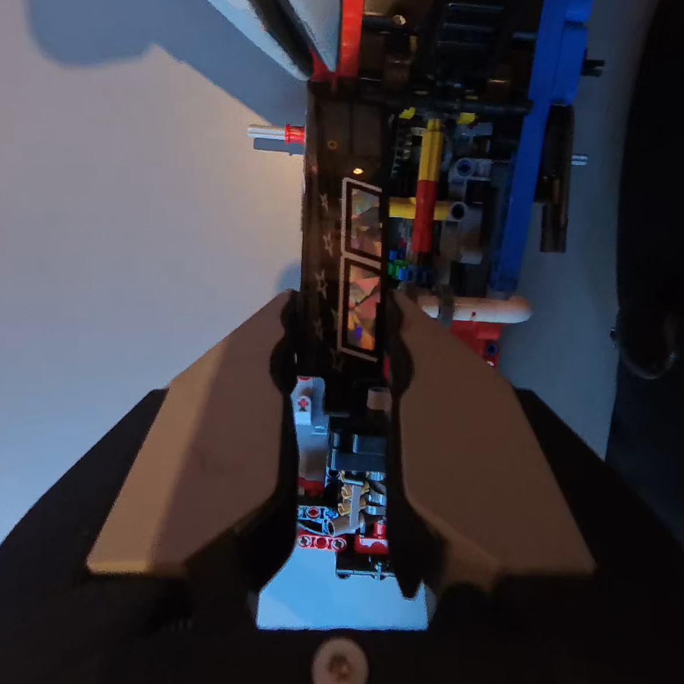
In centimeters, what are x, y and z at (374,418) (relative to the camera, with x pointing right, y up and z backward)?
(1.0, -2.4, -15.0)

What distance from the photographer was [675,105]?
0.185 metres

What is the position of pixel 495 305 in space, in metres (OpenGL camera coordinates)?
(0.050, 0.012, -0.155)

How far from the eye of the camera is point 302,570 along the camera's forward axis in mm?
256

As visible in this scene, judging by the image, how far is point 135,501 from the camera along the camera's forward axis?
72mm

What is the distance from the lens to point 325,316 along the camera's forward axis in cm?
12.6

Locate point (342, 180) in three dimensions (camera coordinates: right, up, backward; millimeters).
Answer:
(0, 44, -130)

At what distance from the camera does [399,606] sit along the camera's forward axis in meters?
0.264

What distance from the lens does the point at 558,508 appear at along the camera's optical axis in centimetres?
7.1

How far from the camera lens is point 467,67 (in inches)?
5.41

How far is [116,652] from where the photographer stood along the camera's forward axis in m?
0.054

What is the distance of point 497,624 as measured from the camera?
6.4cm
